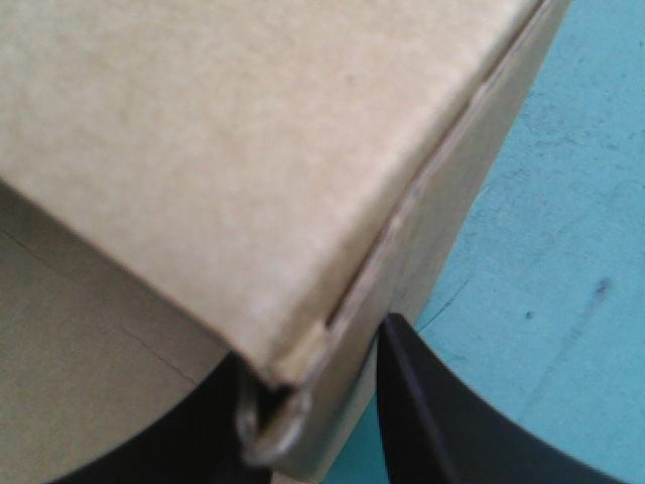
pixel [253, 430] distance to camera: 7.7 cm.
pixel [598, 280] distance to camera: 24.2 cm.
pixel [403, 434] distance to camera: 9.0 cm.
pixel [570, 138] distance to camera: 26.9 cm.
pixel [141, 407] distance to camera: 23.1 cm.
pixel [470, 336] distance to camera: 23.8 cm.
